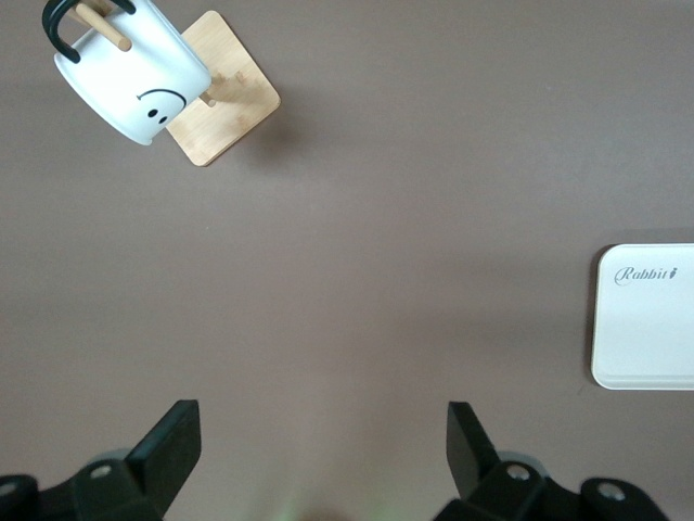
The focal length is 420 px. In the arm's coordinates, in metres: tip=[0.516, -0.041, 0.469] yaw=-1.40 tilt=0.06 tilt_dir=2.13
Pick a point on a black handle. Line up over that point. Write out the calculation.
Black handle: pixel (51, 22)
Spot straight below the gripper: (362, 270)
Error right in the image ≈ -0.205 m
Error up in the image ≈ 0.222 m
Image right, in the arm's axes = (cos(yaw), sin(yaw)) = (cos(-1.40), sin(-1.40)) = (0.170, -0.985)
Image up, in the arm's axes = (-sin(yaw), cos(yaw)) = (0.985, 0.170)
Move = error right · image right + error up · image up = -0.205 · (0.170, -0.985) + 0.222 · (0.985, 0.170) = (0.184, 0.240) m
Goal = tip + move = (0.516, -0.041) + (0.184, 0.240) = (0.700, 0.199) m
Length of the move = √(0.184² + 0.240²) = 0.302 m
Already lined up (within 0.02 m)? 0.302 ≥ 0.02, so no
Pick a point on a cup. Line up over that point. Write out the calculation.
Cup: pixel (138, 89)
Spot straight below the gripper: (362, 270)
Error right in the image ≈ -0.158 m
Error up in the image ≈ 0.182 m
Image right, in the arm's axes = (cos(yaw), sin(yaw)) = (cos(-1.40), sin(-1.40)) = (0.170, -0.985)
Image up, in the arm's axes = (-sin(yaw), cos(yaw)) = (0.985, 0.170)
Move = error right · image right + error up · image up = -0.158 · (0.170, -0.985) + 0.182 · (0.985, 0.170) = (0.152, 0.187) m
Goal = tip + move = (0.516, -0.041) + (0.152, 0.187) = (0.668, 0.146) m
Length of the move = √(0.152² + 0.187²) = 0.241 m
Already lined up (within 0.02 m)? 0.241 ≥ 0.02, so no
